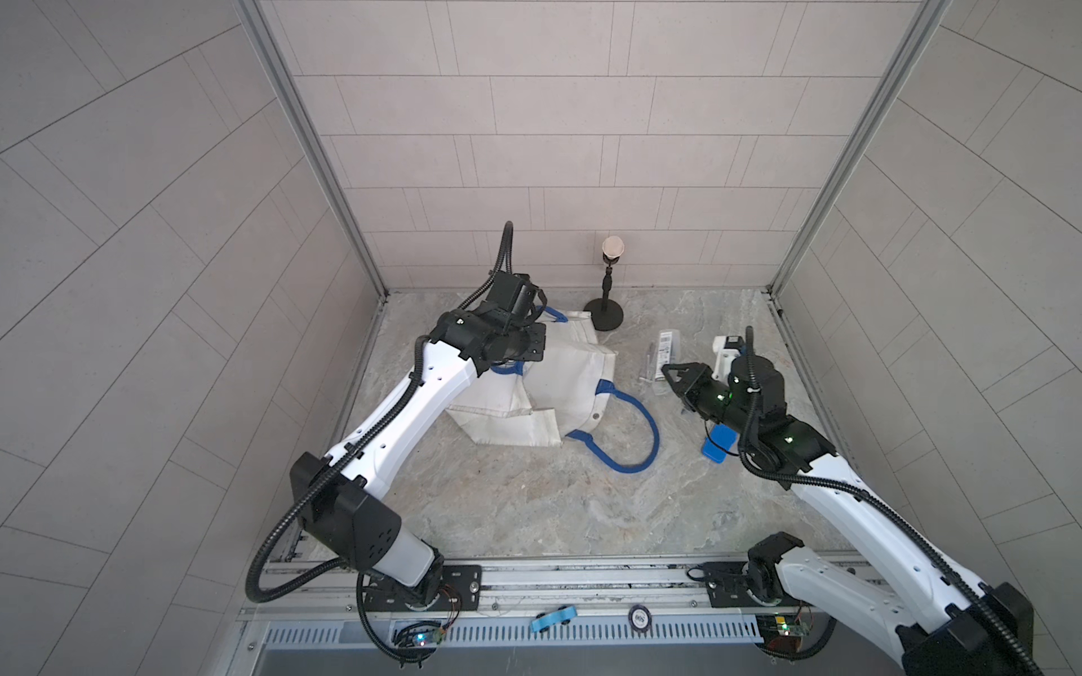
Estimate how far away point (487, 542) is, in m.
0.79
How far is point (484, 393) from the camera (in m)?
0.81
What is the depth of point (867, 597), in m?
0.52
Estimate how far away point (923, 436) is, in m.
0.77
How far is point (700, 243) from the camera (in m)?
1.15
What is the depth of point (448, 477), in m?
0.87
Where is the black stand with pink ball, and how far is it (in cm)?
(612, 247), 94.8 cm
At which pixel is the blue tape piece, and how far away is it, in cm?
(568, 613), 69.9 cm
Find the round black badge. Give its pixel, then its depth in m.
(639, 616), 0.712 m
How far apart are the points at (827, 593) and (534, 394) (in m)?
0.62
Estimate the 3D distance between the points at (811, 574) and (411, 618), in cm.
64.3
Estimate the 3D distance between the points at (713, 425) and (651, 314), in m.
0.36
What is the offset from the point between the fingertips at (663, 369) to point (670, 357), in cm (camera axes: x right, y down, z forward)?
1.3, -2.1, 0.1
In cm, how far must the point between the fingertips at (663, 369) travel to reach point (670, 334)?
7.5
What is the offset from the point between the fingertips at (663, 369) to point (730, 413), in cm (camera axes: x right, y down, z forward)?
6.6, 5.1, -14.4
